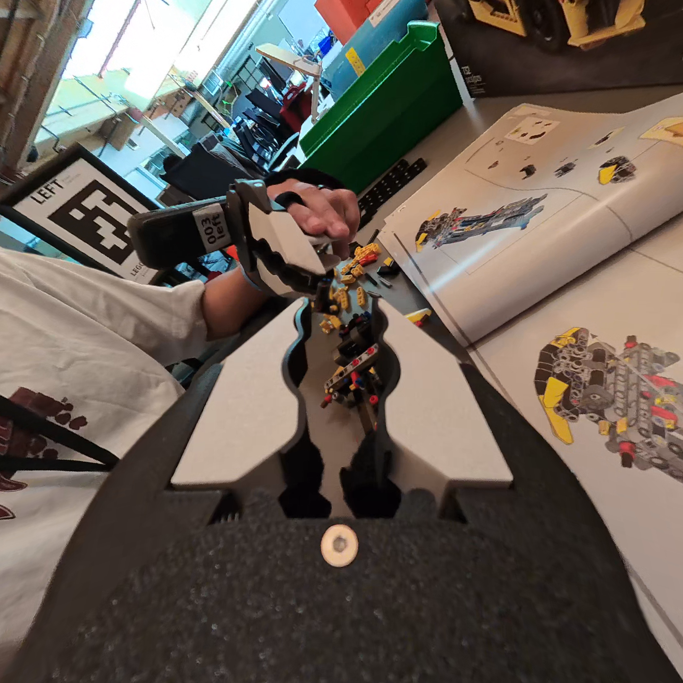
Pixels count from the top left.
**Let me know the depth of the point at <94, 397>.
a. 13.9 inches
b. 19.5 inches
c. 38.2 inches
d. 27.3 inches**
a. 13.9 inches

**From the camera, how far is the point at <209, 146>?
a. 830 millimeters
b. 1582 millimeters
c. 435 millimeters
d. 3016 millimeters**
d. 3016 millimeters

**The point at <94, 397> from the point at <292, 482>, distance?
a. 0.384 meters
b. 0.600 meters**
a. 0.384 meters

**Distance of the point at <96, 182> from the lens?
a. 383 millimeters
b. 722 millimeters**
b. 722 millimeters

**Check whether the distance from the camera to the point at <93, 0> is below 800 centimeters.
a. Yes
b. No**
a. Yes

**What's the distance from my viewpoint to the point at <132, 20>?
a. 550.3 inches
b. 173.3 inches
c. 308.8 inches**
b. 173.3 inches

